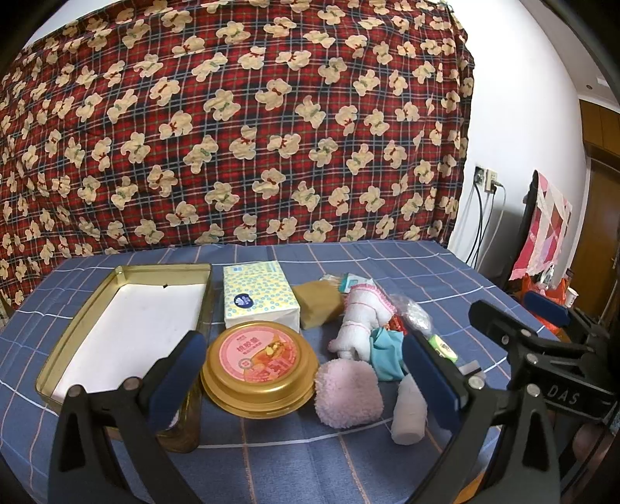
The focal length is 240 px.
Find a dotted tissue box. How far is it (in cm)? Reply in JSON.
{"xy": [257, 289], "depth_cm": 30.4}
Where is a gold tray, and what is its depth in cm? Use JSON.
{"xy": [181, 436], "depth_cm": 13.4}
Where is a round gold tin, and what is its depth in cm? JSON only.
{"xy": [259, 368], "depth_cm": 19.4}
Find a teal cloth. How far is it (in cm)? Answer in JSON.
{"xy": [386, 343], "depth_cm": 25.6}
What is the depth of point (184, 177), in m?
0.438
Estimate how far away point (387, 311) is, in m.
0.280
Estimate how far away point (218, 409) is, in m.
0.195
